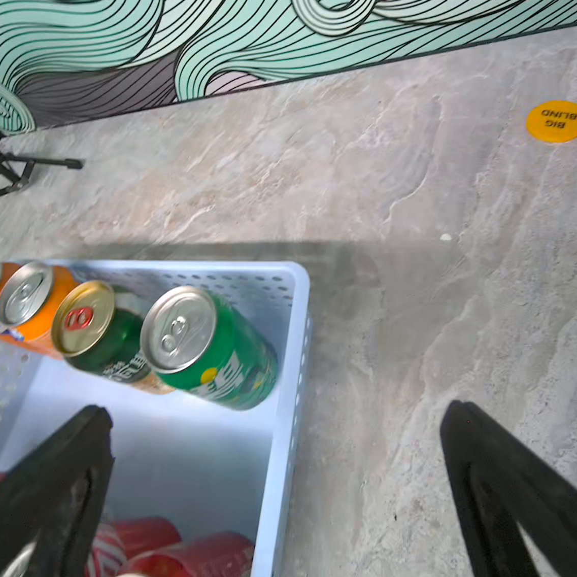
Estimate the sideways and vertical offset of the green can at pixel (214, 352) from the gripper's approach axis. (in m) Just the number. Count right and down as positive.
[-0.036, 0.045]
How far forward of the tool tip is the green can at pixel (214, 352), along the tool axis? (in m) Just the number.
0.107
